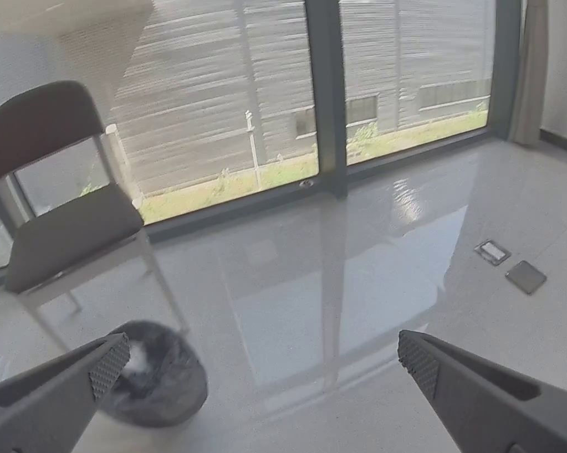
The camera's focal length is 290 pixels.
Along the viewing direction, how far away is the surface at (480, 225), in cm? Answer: Around 112.6cm
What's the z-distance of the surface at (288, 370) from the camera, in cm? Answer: Around 76.9cm
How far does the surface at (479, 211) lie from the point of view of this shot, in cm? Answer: Around 119.9cm
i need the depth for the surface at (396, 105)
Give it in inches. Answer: Around 58.3in
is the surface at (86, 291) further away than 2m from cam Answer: No
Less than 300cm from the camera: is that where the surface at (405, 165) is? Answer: Yes
